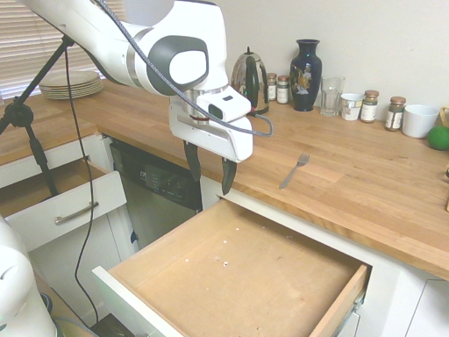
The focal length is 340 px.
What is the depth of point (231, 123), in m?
0.581
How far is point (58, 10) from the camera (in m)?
0.446
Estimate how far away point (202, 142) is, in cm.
66.2
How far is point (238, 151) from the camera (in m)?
0.602
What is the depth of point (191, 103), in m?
0.591
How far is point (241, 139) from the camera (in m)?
0.593
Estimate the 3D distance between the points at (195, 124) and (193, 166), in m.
0.108
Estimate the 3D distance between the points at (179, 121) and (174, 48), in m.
0.216
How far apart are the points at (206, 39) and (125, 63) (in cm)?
12.7
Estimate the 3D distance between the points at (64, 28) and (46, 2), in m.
0.053
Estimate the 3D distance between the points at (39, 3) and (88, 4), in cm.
9.0
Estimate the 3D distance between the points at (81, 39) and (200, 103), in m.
0.195
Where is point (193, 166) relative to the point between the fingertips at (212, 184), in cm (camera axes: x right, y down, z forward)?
-4.1, -3.9, -0.1
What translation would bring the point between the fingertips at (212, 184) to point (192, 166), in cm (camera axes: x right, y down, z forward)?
-4.3, -3.9, 0.1
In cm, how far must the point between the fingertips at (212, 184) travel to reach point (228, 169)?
8.6
